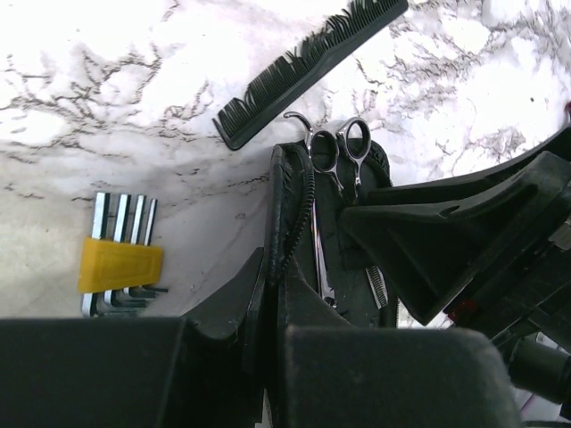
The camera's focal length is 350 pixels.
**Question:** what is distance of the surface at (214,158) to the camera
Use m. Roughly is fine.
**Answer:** 0.18 meters

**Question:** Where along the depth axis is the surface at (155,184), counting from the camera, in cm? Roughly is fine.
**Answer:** 16 centimeters

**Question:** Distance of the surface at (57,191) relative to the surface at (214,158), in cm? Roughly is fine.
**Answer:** 7 centimeters

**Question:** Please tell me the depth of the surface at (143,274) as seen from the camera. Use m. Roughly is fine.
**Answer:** 0.16 meters

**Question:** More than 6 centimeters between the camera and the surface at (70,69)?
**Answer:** Yes

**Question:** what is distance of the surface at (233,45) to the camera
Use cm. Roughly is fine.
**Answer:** 17 centimeters

